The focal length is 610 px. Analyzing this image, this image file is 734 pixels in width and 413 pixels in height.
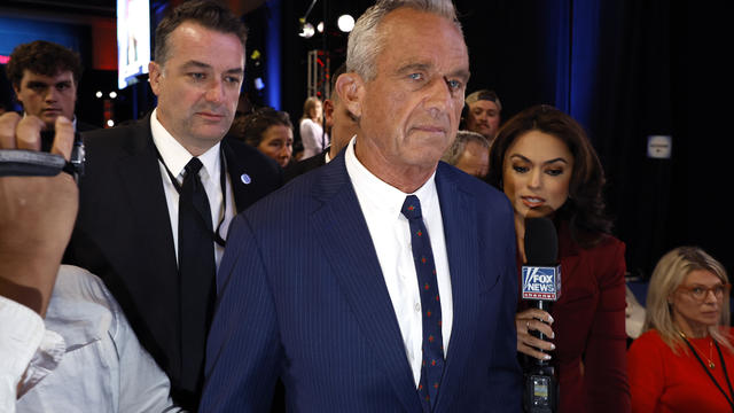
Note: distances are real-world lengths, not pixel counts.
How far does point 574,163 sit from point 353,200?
1132mm

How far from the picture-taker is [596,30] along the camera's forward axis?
6406 mm

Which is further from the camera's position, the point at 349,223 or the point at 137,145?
the point at 137,145

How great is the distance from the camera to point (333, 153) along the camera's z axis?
2.82 m

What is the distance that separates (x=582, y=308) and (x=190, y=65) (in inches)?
59.1

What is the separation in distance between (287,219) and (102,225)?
0.61 meters

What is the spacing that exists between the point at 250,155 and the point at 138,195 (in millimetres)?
461

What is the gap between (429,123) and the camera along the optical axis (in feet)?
4.49

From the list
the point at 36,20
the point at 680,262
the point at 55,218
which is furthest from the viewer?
the point at 36,20

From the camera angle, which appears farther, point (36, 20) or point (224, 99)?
point (36, 20)

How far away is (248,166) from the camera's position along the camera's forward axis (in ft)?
6.53

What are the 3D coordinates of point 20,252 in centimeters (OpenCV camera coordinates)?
(-36, 5, 63)

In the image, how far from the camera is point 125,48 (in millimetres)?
8125

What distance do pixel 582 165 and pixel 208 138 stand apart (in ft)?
4.25

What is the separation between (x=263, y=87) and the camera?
479 inches

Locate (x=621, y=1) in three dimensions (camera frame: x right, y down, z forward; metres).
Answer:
(2.67, -2.15, 6.38)

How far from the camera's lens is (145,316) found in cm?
164

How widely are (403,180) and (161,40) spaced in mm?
1048

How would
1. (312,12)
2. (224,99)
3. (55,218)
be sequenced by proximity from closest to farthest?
(55,218)
(224,99)
(312,12)

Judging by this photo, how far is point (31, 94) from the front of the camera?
10.3 ft

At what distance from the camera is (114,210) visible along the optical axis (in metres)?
1.67

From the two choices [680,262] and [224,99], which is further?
[680,262]

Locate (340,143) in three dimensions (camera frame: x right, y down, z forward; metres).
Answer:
(-0.12, -0.28, 2.70)
